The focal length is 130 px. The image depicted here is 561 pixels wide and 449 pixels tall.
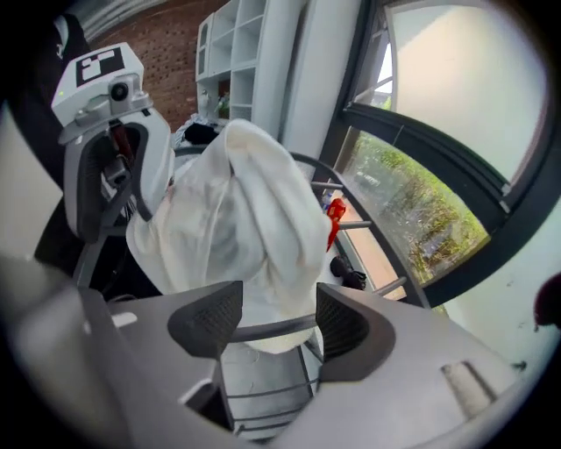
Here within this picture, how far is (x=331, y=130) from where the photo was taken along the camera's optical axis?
707 millimetres

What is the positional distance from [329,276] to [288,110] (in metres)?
1.04

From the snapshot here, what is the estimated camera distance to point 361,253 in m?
0.72

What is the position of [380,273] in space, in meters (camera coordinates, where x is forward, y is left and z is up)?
(0.655, -0.603, -0.324)

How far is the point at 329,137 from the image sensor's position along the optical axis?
742mm

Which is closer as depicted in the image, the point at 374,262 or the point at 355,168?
the point at 374,262

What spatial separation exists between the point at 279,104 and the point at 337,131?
1.415 feet

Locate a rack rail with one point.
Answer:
[263, 331]

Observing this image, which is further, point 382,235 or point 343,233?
point 343,233

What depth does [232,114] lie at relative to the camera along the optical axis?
2.652 ft

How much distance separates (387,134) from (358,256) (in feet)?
2.08

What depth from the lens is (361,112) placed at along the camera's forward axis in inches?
18.95

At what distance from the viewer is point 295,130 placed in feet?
2.29

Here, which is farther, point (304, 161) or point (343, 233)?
point (343, 233)

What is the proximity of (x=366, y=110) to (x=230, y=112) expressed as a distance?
893mm

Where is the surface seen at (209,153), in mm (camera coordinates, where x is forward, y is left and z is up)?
(151, 92, 86)

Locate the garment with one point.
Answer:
[245, 219]

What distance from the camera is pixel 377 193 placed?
0.73 meters

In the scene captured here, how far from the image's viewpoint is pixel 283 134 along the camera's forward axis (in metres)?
0.87
